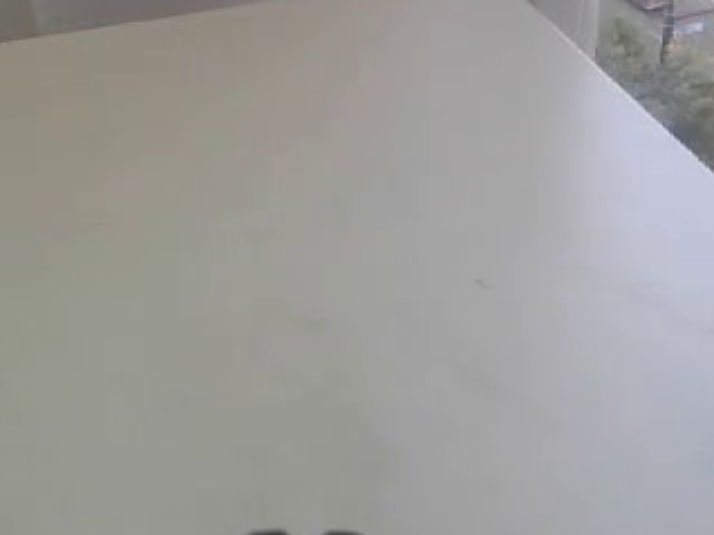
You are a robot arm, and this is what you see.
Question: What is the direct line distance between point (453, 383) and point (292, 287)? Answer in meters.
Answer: 0.088 meters or so.

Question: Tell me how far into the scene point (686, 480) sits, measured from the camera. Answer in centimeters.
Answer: Somewhere near 34.4 centimeters.

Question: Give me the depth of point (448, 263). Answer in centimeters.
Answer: Estimated at 45.2 centimeters.

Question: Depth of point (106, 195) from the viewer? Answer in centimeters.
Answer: It's roughly 51.6 centimeters from the lens.

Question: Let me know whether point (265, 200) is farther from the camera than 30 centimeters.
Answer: Yes.

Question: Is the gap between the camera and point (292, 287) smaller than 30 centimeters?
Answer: No.

